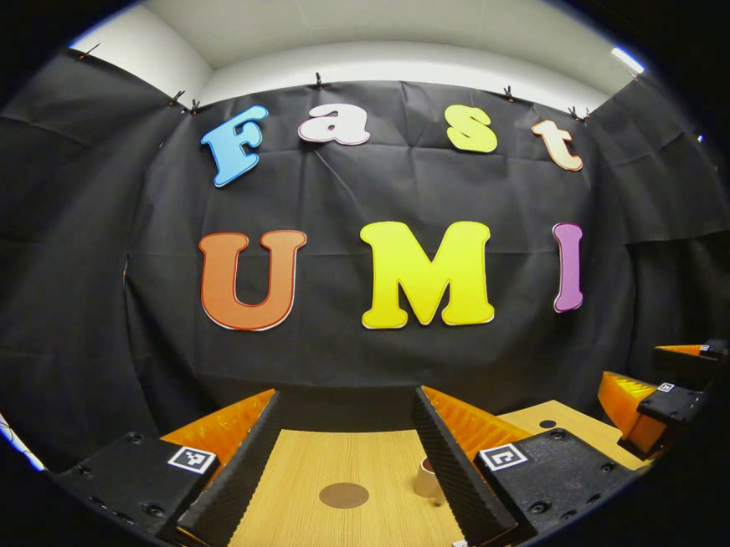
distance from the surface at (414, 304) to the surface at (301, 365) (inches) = 11.6
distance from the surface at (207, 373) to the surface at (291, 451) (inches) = 11.9
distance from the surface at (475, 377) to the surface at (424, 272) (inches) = 12.6
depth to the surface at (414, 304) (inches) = 22.4
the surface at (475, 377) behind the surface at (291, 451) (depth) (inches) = 4.2
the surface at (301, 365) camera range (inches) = 21.7
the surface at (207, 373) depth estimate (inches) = 21.3
